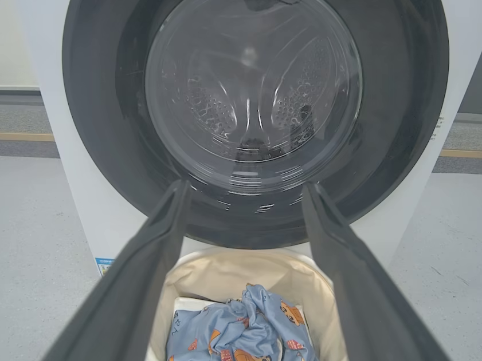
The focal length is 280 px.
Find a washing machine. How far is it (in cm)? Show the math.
Pixel: (253, 79)
Edge pixels: (49, 116), (454, 116)
Apparent size = 454 - 49 = 405 px
Physical size: about 60.7 cm
Distance from the camera = focal length * physical size / apparent size = 280 * 60.7 / 405 = 42.0 cm
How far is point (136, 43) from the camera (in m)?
0.358
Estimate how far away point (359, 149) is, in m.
0.425
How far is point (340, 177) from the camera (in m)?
0.451
